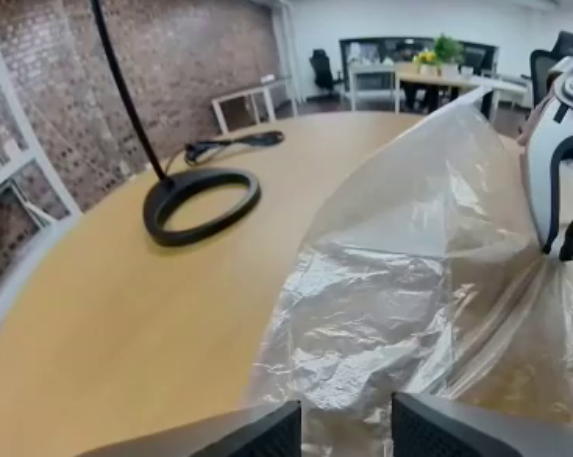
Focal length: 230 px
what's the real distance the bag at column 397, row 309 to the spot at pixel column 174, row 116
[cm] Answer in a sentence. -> Going straight from the bag at column 397, row 309 to the spot at pixel column 174, row 116 covers 309.8 centimeters.
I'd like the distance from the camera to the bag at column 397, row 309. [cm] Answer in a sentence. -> The bag at column 397, row 309 appears at a camera distance of 12.6 centimeters.
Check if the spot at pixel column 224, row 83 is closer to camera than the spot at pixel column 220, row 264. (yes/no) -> No.
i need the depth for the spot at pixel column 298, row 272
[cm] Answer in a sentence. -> The camera is separated from the spot at pixel column 298, row 272 by 17.2 centimeters.
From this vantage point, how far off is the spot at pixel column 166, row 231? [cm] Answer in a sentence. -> The scene depth at the spot at pixel column 166, row 231 is 25.9 centimeters.
